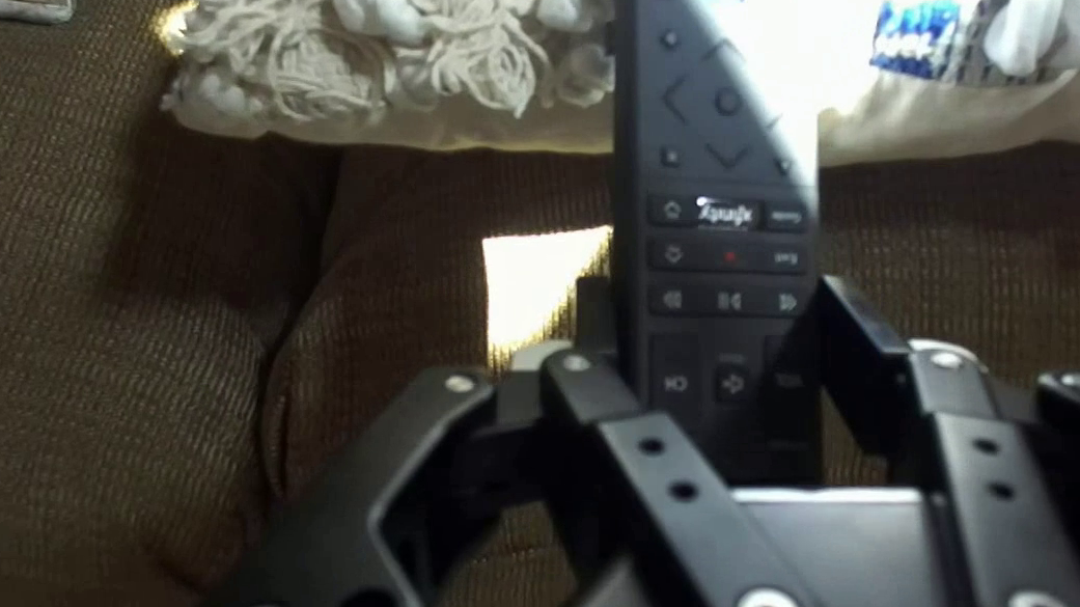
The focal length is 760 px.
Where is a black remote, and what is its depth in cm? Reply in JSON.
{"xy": [715, 195], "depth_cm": 15.9}
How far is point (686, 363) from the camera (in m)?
0.155
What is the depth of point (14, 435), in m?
0.307
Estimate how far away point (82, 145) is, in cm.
35.0
